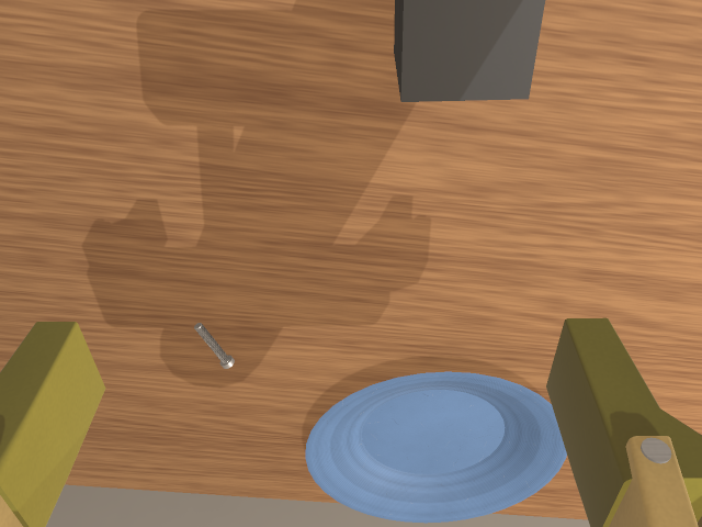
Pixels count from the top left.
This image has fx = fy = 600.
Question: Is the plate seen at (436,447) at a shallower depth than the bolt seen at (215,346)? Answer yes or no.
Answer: no

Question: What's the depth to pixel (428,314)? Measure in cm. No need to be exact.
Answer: 33 cm

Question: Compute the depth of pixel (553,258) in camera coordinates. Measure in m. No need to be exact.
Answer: 0.30 m

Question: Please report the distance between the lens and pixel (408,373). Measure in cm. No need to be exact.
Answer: 36 cm

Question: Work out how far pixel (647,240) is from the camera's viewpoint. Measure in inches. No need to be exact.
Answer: 12 in

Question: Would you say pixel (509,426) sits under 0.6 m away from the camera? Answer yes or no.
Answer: yes

